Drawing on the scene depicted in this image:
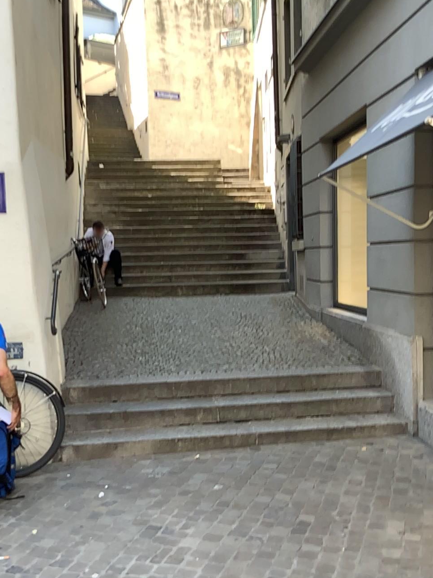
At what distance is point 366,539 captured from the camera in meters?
3.61

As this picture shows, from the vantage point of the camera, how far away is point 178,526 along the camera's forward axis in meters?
3.86

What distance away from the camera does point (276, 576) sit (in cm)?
325

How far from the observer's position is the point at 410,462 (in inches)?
187

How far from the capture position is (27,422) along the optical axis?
485cm

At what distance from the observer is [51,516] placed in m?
4.05

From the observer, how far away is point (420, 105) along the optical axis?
3.49 metres

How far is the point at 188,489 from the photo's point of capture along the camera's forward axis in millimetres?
4410
